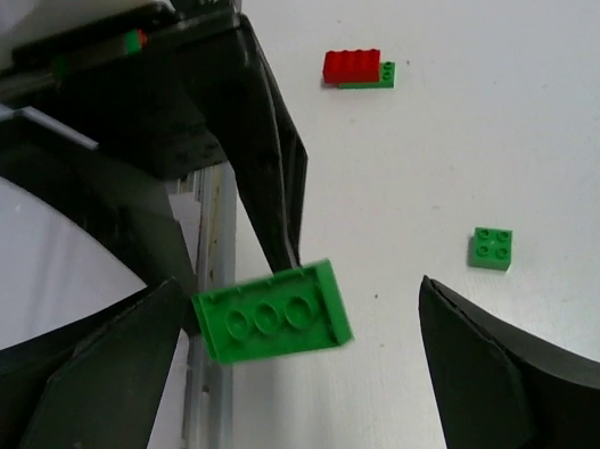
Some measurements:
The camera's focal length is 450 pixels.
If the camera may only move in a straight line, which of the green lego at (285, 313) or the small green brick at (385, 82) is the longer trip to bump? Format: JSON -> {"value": "the small green brick"}
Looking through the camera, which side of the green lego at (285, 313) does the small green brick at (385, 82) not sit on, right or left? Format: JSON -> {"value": "left"}
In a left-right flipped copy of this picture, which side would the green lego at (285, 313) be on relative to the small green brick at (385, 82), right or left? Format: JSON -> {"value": "right"}
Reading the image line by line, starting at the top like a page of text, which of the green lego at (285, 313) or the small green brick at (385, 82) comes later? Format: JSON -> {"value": "the green lego"}
